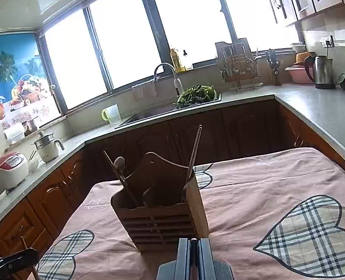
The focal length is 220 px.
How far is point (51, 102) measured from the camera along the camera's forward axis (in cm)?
228.3

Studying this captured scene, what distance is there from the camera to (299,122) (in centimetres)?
86.3

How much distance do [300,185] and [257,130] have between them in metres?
0.964

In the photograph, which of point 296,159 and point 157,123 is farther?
point 157,123

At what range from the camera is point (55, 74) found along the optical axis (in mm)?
2329

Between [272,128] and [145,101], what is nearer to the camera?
[272,128]

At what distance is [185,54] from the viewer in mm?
1891

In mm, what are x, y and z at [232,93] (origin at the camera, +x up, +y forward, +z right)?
(371, 1623, 448)

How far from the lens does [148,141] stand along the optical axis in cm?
155.9

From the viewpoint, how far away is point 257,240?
346mm

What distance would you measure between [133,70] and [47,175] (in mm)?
1379

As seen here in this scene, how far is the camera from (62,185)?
134.0cm

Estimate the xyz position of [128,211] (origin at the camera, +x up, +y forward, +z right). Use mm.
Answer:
(-123, 369, -79)

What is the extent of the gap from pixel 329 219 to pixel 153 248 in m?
0.346

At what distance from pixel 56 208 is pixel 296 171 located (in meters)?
1.342

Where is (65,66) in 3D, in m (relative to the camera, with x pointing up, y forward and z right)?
(0.923, 2.287, -1.255)

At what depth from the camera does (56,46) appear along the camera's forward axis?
221.9 centimetres

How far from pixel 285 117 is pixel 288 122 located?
47 millimetres

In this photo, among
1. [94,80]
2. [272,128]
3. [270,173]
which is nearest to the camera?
[270,173]

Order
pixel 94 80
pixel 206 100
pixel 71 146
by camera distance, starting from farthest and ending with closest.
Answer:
pixel 94 80, pixel 71 146, pixel 206 100

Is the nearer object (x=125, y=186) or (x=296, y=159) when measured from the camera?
(x=125, y=186)

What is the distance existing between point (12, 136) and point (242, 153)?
6.097 ft

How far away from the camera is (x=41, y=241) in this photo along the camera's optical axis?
1.034 m
